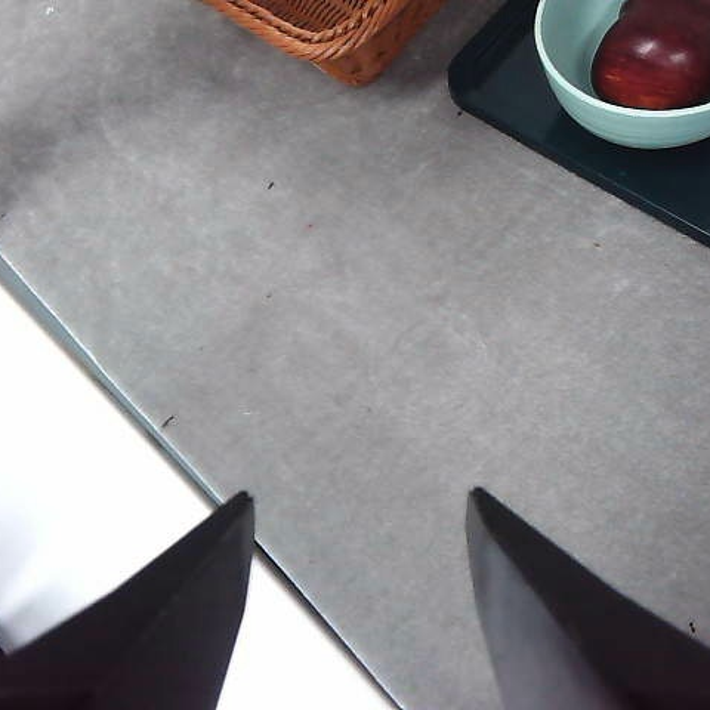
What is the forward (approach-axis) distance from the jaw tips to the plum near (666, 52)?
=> 23.3 cm.
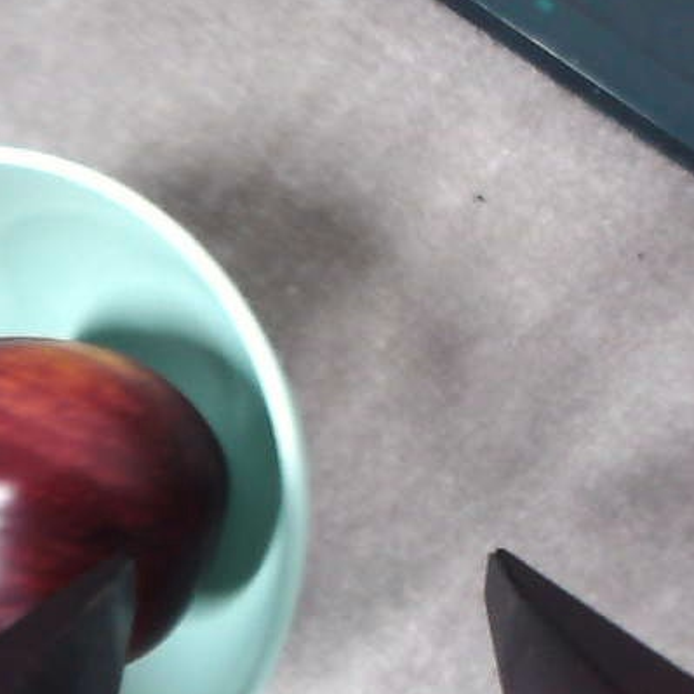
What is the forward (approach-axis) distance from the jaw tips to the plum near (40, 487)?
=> 0.9 cm.
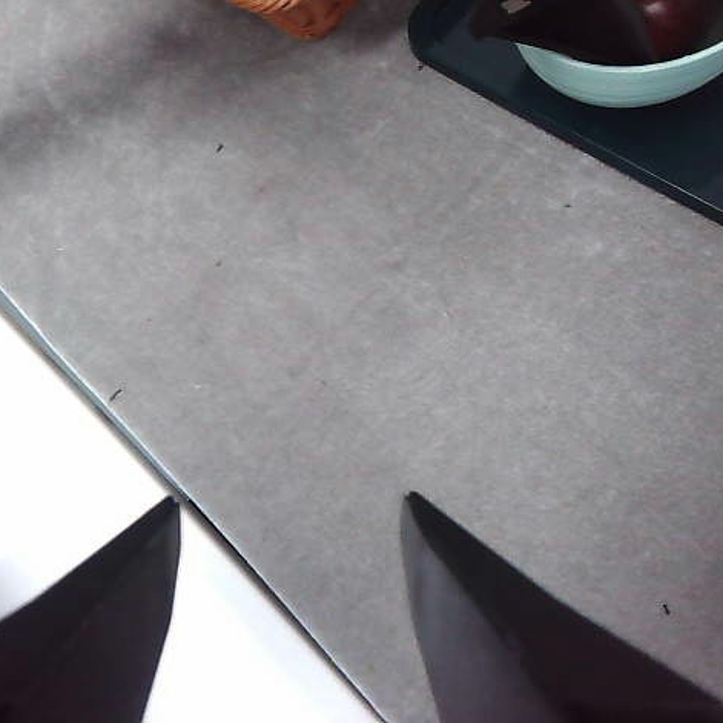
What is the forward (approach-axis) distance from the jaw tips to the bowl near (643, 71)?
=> 20.2 cm.
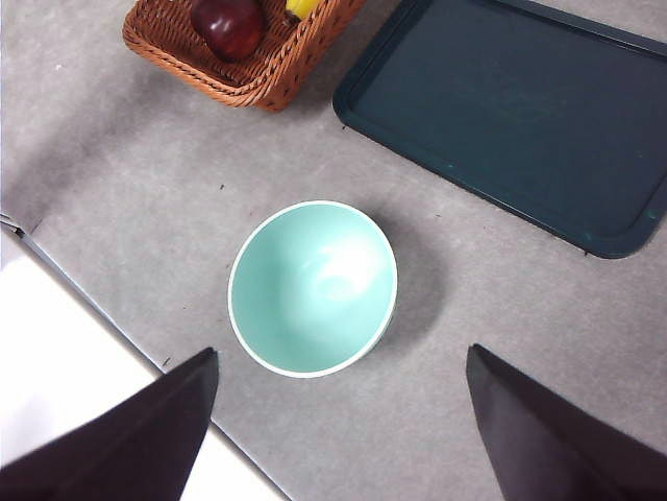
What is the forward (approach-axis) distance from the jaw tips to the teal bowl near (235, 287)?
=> 20.4 cm.
